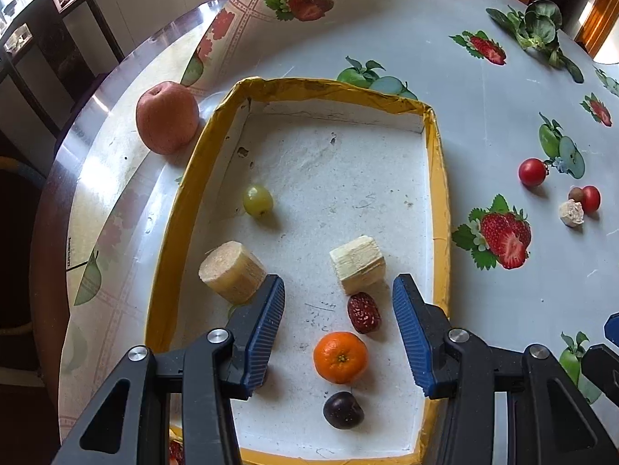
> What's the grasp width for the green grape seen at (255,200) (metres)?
0.023
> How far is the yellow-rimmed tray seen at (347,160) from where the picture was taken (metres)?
0.255
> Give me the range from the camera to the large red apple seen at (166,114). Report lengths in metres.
0.219
